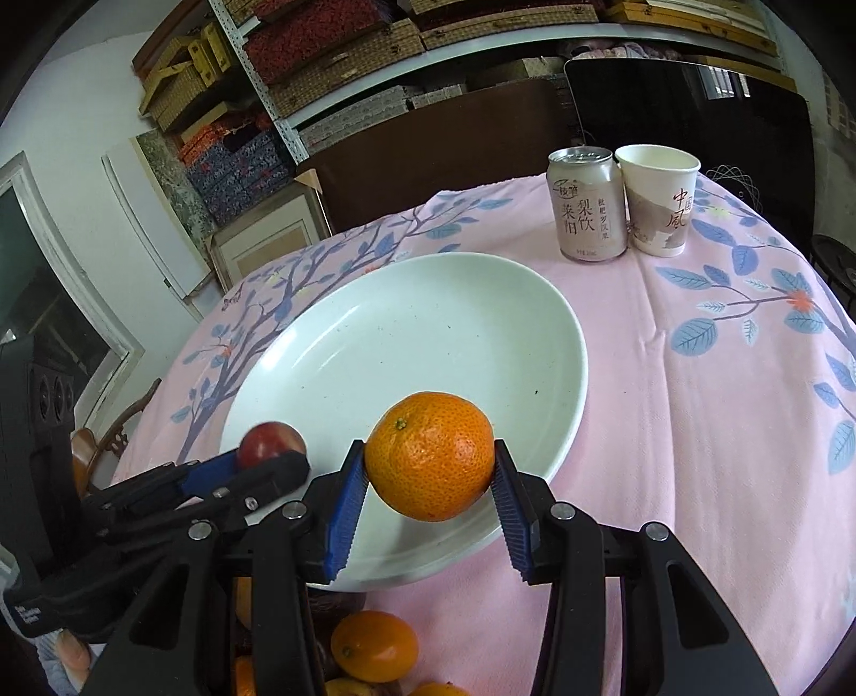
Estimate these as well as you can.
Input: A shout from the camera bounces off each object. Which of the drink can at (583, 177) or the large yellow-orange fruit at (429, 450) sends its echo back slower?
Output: The drink can.
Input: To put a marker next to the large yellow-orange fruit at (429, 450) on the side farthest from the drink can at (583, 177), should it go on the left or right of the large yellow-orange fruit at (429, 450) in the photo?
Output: Left.
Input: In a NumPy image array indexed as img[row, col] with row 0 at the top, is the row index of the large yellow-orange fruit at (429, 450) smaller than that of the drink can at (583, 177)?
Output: No.
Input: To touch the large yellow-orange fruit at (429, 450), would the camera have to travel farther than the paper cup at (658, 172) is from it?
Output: No.
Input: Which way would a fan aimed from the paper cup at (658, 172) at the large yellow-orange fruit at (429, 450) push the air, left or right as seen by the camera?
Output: Left.
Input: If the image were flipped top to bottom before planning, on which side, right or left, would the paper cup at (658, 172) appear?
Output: Right.
